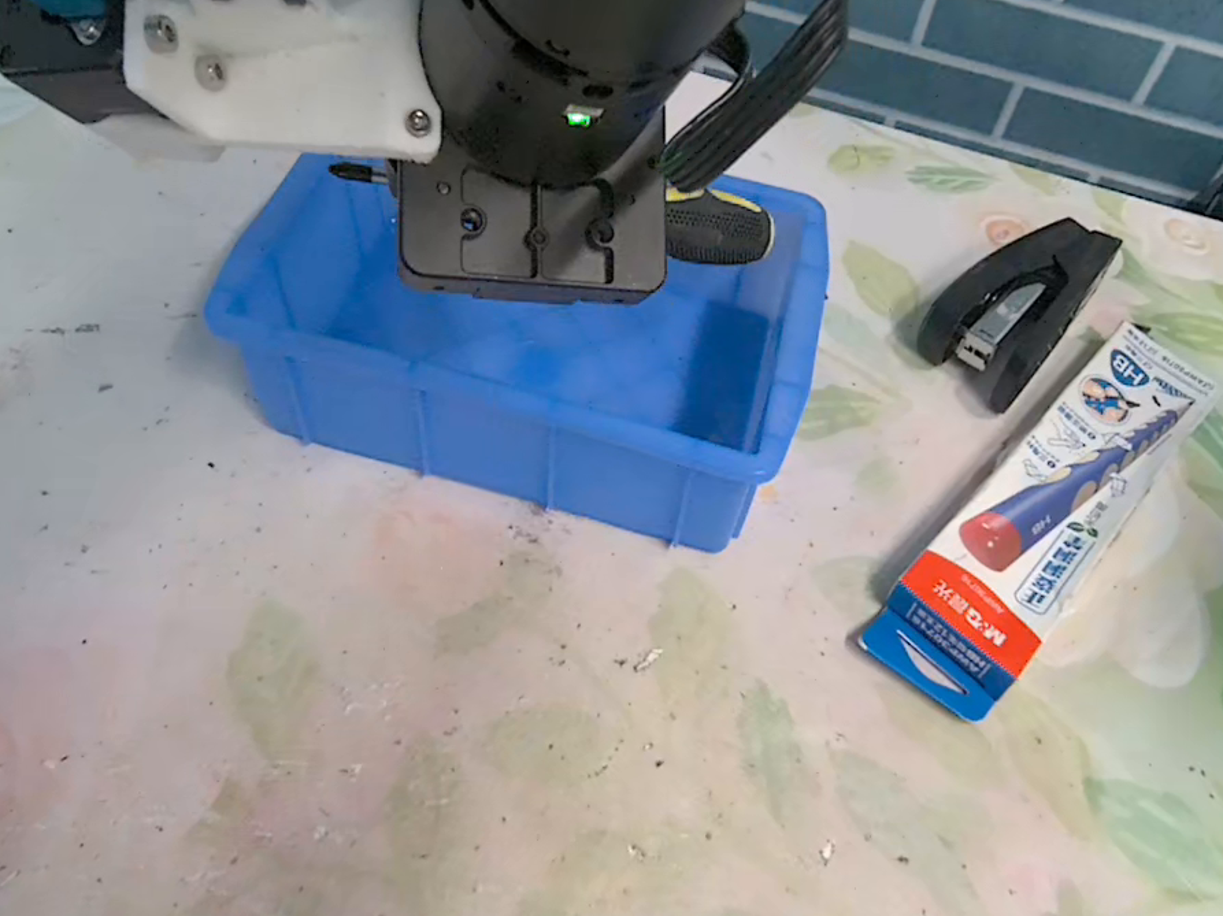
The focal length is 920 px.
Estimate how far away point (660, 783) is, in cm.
28.7
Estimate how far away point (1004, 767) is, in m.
0.301
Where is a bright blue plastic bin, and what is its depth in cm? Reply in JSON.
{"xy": [663, 444], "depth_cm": 29.1}
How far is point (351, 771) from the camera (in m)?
0.280
